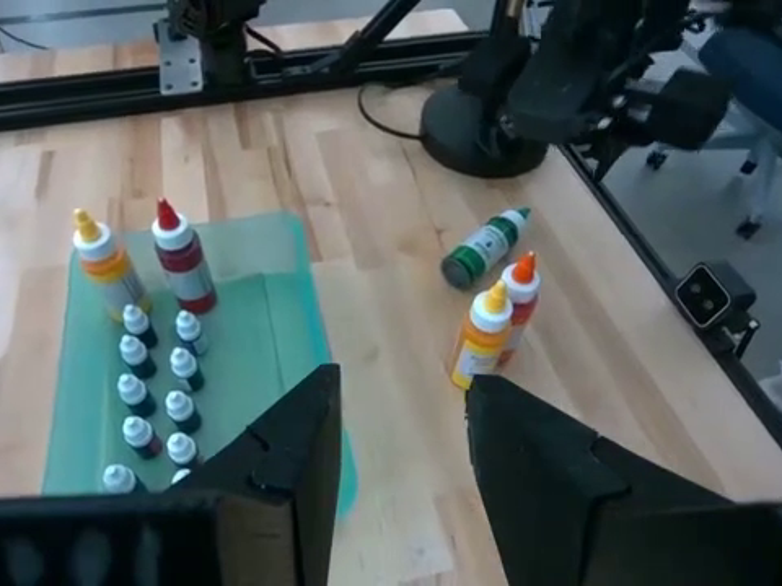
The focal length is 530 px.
- I'm curious how wide the red-capped bottle at (181, 259) is. [centimeters]
- around 3.5 cm
- i need the depth for the yellow-capped bottle at (100, 259)
[centimeters]
- around 39.4 cm
